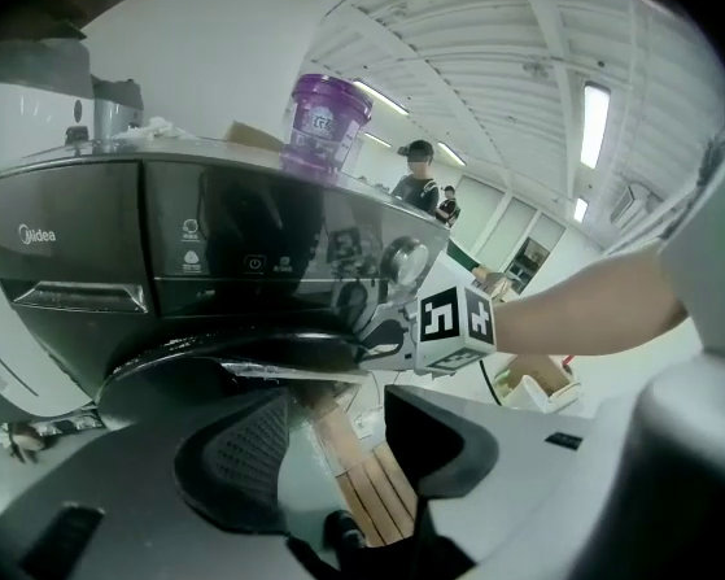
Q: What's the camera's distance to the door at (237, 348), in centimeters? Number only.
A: 13
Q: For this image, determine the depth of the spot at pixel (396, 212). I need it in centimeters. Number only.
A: 21
